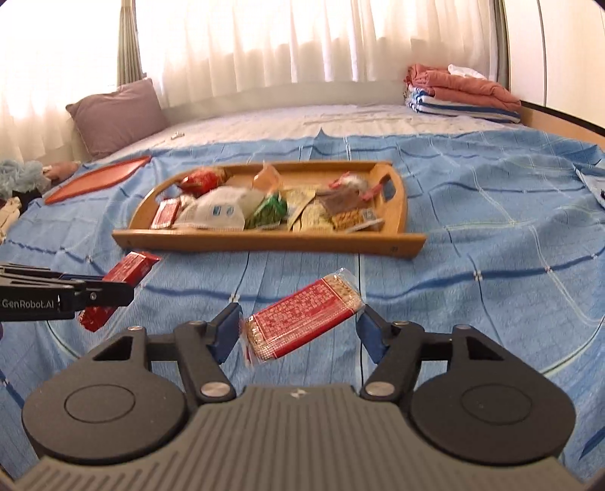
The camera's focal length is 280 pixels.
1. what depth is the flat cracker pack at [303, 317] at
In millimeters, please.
About 128 millimeters.
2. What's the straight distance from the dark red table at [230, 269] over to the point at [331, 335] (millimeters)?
Dark red table not found.
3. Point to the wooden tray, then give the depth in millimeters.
[265, 238], 279 millimeters
